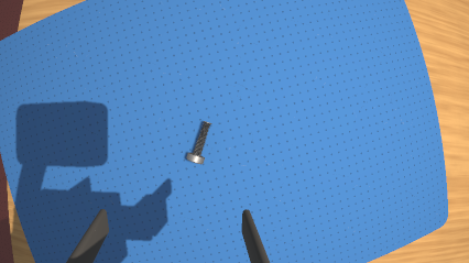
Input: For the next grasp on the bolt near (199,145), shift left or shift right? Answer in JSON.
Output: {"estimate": "right"}
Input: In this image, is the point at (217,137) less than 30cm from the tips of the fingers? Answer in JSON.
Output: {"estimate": true}
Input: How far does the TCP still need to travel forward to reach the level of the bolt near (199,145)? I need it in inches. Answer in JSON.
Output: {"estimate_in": 7.1}
